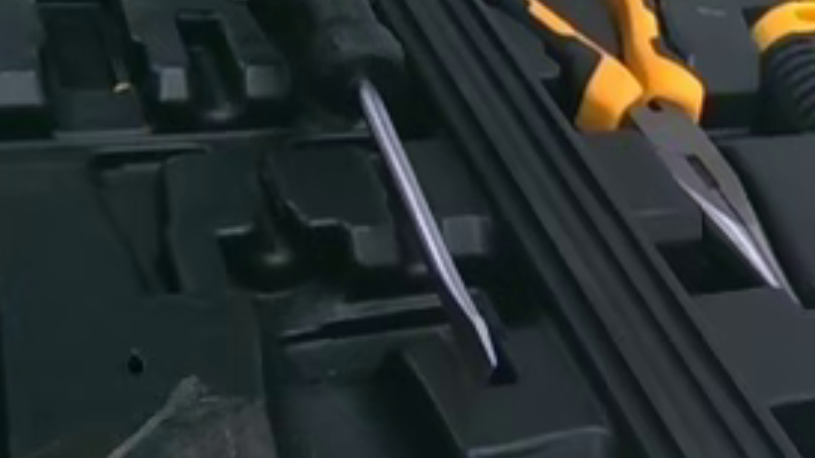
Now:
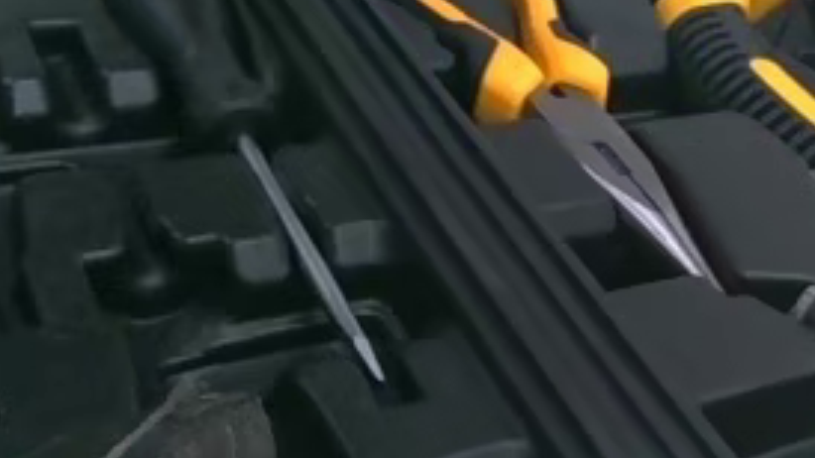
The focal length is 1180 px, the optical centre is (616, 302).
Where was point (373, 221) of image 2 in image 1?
[477, 216]
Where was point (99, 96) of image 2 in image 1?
[235, 86]
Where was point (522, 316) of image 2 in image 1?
[610, 313]
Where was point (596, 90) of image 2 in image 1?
[691, 107]
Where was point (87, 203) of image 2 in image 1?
[223, 183]
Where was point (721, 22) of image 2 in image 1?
[814, 48]
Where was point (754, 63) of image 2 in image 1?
out of view
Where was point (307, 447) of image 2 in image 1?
[407, 418]
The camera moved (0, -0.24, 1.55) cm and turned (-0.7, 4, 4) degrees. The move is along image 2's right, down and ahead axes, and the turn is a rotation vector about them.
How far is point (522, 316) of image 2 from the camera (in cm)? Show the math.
Match in image 1: (610, 313)
Lens distortion: small
Without the rotation = (610, 313) rotated by (0.7, -4, -4) degrees = (528, 302)
Parallax in y = 302 − 316 = -14 px
Pixels from centre = 302 − 302 = 0 px
Depth = (focal length × move down − pixels from centre × move ahead) / parallax = (1180 × (-0.24) − 0 × 1.55) / (-14) = (-283.2 − 0) / (-14) = -283.2 / (-14) = 20.2 cm
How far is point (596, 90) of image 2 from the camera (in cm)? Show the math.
Match in image 1: (691, 107)
Lens distortion: small
Without the rotation = (691, 107) rotated by (0.7, -4, -4) degrees = (594, 91)
Parallax in x = 594 − 596 = -2 px, too small to triangulate
Estimated depth ≈ 28.1 cm
